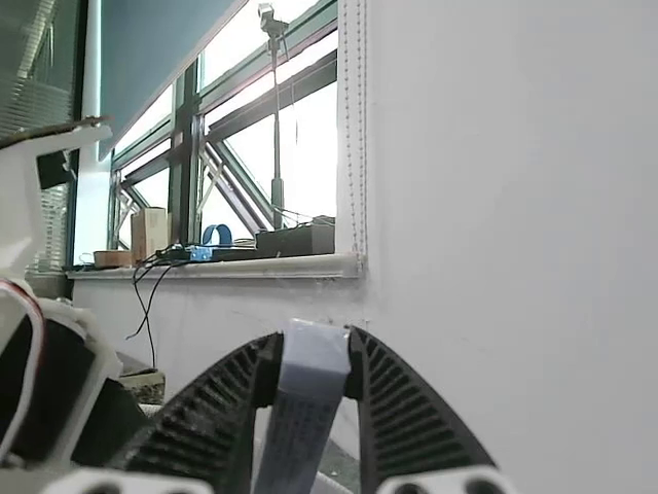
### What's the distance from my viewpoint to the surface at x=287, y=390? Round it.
11 cm

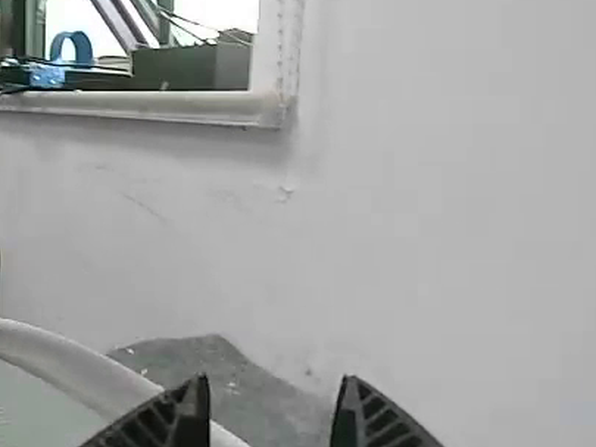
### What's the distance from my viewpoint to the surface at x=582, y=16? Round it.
40 cm

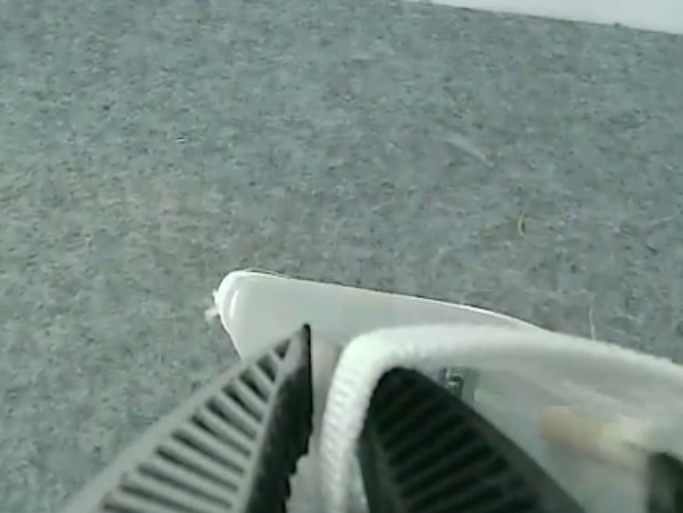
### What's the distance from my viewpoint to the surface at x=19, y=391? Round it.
28 cm

